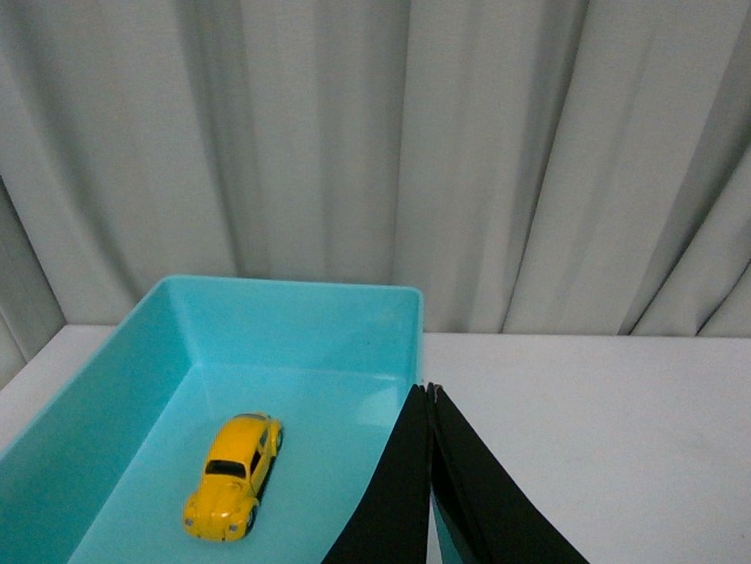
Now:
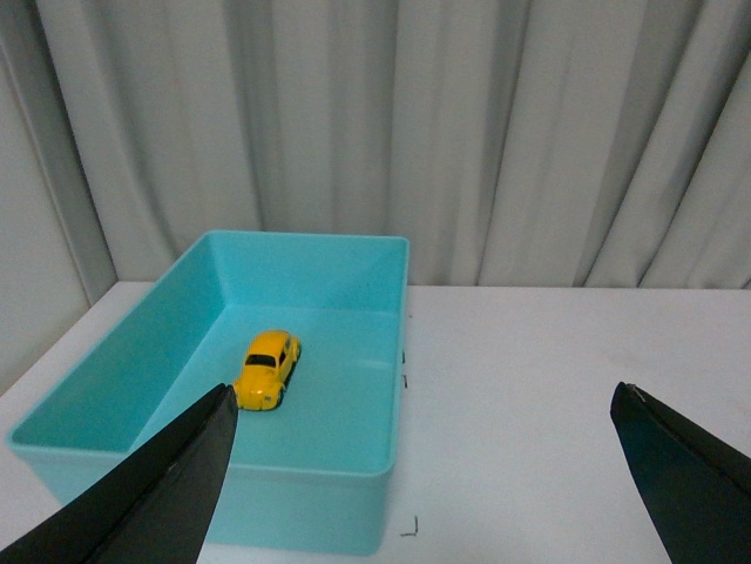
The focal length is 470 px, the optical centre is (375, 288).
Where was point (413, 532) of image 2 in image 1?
out of view
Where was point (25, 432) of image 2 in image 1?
out of view
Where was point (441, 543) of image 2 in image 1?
out of view
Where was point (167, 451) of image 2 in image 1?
on the gripper
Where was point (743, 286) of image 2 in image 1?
out of view
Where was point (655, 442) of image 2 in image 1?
on the gripper
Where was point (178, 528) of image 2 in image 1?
on the gripper
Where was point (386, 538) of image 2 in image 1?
out of view
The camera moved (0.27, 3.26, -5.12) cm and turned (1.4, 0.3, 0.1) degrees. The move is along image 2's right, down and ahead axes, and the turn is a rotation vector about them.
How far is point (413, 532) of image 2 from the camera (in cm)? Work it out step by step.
Match in image 1: out of view, so can't triangulate
Depth ~ 34.4 cm
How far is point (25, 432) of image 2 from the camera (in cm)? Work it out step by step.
Match in image 1: out of view, so can't triangulate
Depth ~ 29.3 cm
